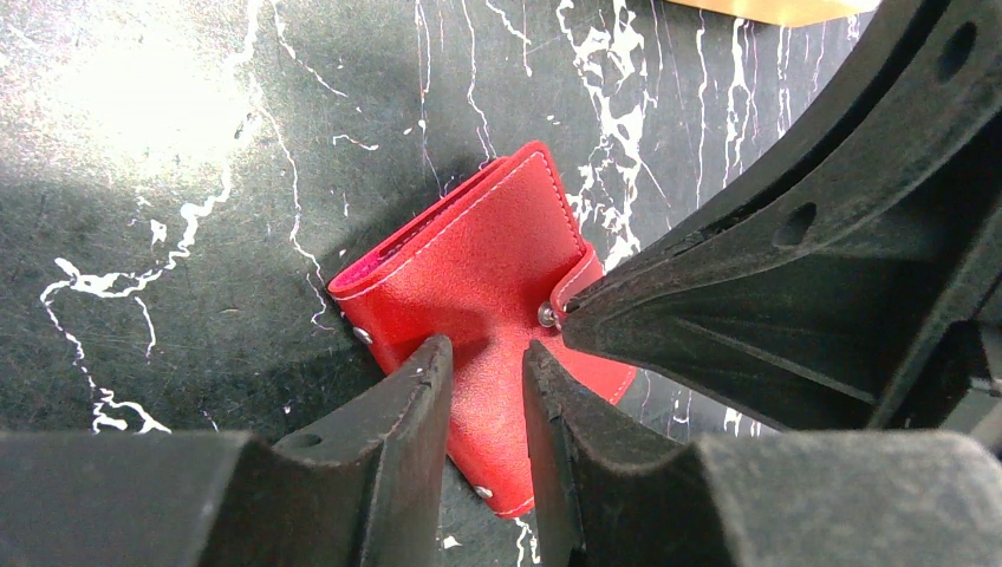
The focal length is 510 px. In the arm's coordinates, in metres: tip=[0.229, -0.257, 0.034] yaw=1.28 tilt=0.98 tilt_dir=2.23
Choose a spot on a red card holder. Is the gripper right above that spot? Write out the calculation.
Red card holder: at (492, 256)
Spot straight below the gripper: (468, 344)
Gap right in the picture ≈ 0.007 m
Gap up in the picture ≈ 0.027 m
Picture right, in the arm's axes = (cos(yaw), sin(yaw)) = (cos(1.28), sin(1.28)) = (0.287, 0.958)
Picture up, in the arm's axes = (-sin(yaw), cos(yaw)) = (-0.958, 0.287)
Move = gap right × picture right + gap up × picture up = 0.007 × (0.287, 0.958) + 0.027 × (-0.958, 0.287) = (-0.024, 0.014) m
Goal = tip + move = (0.229, -0.257) + (-0.024, 0.014) = (0.205, -0.243) m
Length of the move = √((-0.024)² + 0.014²) = 0.028 m
Lined up (within 0.02 m)? 0.028 ≥ 0.02, so no
